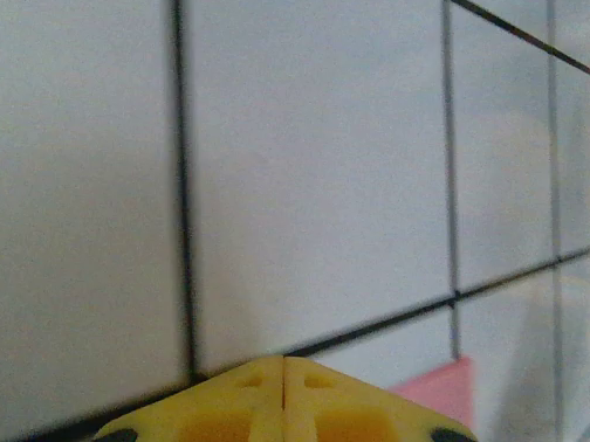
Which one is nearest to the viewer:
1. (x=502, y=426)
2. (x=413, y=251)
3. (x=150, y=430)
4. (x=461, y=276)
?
(x=150, y=430)

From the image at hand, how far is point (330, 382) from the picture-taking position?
0.08 m

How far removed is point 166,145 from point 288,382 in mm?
46

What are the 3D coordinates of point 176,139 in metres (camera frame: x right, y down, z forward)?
(-0.022, -0.015, 0.083)

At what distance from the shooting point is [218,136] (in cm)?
8.9

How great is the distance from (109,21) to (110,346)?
0.175ft

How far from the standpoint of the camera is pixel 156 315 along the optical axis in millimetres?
81

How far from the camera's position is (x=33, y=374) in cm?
6.7

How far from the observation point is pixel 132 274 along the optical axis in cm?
7.7

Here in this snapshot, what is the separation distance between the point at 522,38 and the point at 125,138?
182 millimetres

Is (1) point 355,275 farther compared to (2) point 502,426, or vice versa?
(2) point 502,426

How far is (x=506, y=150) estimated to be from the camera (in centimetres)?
18.3

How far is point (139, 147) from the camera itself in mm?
78

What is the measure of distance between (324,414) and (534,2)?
0.21 m

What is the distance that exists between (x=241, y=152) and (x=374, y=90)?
0.05m

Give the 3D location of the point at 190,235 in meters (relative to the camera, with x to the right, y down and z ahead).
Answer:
(-0.019, 0.003, 0.085)

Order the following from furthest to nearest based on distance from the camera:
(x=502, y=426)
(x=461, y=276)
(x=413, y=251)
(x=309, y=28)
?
(x=502, y=426) → (x=461, y=276) → (x=413, y=251) → (x=309, y=28)

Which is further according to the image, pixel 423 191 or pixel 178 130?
pixel 423 191

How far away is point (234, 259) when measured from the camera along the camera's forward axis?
9.2cm

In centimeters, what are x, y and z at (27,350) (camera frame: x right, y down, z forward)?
(-3.9, 1.9, 6.6)

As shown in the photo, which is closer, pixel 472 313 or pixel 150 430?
pixel 150 430

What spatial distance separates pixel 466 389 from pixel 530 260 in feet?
0.23

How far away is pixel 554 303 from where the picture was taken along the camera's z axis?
0.733 ft
